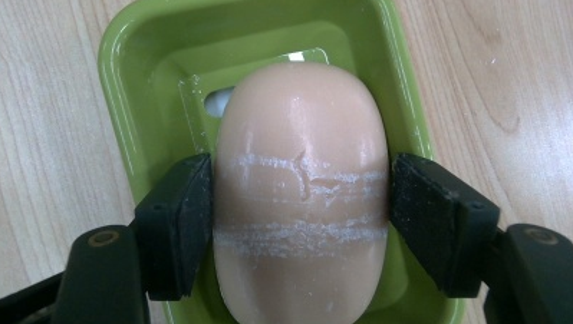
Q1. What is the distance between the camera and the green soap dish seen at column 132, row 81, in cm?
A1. That's 9.2 cm.

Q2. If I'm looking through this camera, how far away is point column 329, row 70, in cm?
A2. Its depth is about 8.5 cm.

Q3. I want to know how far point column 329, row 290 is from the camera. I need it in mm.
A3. Maybe 81 mm.

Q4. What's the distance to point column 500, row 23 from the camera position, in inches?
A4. It's about 5.6 in away.

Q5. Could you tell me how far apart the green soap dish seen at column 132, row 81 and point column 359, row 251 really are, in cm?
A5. Roughly 8.1 cm in a straight line.

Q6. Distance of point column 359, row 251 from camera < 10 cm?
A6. Yep.

